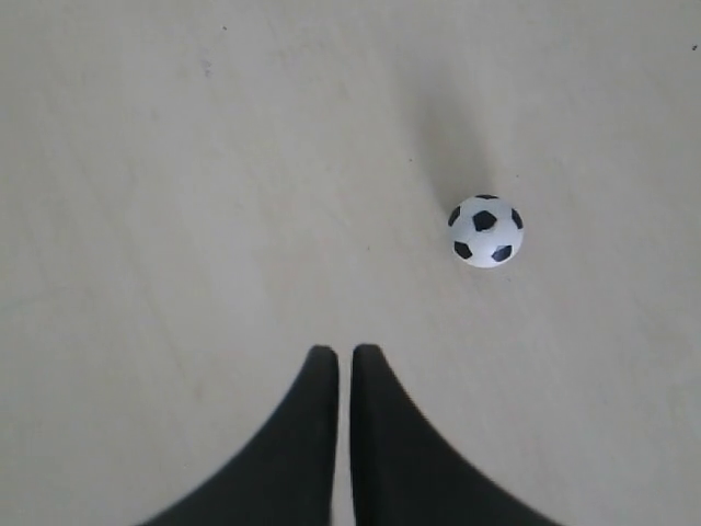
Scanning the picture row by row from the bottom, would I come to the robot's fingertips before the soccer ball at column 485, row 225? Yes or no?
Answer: yes
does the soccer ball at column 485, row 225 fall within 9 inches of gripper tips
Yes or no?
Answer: yes
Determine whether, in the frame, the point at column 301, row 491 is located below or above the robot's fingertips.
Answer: below
